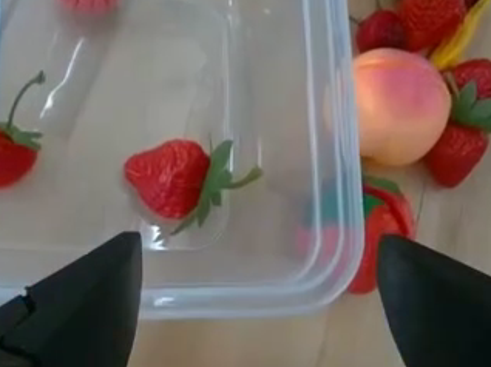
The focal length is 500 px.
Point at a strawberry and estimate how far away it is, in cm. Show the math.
Location: (178, 176)
Endpoints: (147, 206), (227, 140)
Size in the image = √((227 − 147)² + (206 − 140)²) = 104 px
Real size ≈ 4.0 cm
Distance from the camera = focal length × real size ÷ size in the image = 500 × 4.0 ÷ 104 = 19.2 cm
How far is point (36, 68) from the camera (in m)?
0.21
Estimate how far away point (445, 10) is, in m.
0.25
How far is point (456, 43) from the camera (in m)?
0.26
